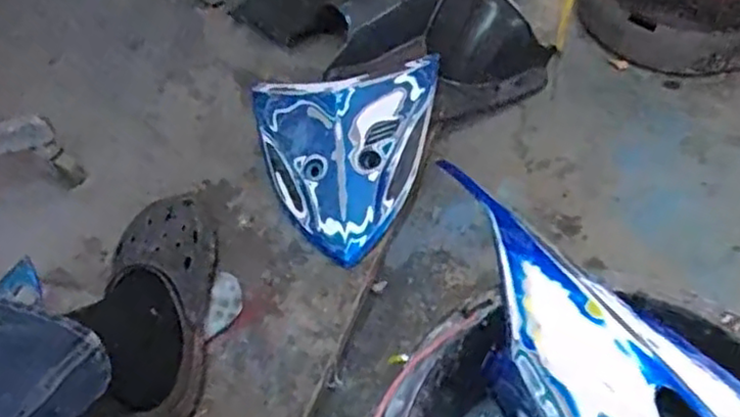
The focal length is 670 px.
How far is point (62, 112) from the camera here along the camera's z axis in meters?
1.07

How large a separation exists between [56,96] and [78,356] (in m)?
0.68

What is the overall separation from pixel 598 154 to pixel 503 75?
187mm

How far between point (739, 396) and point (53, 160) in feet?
2.76

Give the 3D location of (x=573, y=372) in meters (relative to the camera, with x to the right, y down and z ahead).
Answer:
(0.139, 0.112, 0.458)

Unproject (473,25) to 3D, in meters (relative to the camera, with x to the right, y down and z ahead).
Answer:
(0.153, -0.271, 0.997)

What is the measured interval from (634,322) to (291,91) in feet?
2.02

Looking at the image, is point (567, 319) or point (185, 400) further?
point (185, 400)

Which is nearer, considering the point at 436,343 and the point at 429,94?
the point at 436,343

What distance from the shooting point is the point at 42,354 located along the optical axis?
1.753 ft

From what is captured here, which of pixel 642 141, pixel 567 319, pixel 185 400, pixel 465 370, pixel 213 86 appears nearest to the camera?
pixel 567 319

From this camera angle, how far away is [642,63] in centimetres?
99.5

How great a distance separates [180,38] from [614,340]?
34.78 inches

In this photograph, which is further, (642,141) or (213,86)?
(213,86)

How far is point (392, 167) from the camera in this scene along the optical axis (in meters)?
0.87

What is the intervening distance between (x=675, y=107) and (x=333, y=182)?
1.651 ft

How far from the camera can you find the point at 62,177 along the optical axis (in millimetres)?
916

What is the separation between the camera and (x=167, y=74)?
1059 mm

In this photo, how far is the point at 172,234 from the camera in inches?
31.18

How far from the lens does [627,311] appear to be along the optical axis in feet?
1.59

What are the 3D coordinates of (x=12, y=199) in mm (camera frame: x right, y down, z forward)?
(-472, -11, 888)

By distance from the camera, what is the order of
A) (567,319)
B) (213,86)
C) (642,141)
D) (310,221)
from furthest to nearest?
(213,86), (642,141), (310,221), (567,319)

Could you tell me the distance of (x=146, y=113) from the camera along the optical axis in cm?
102.0
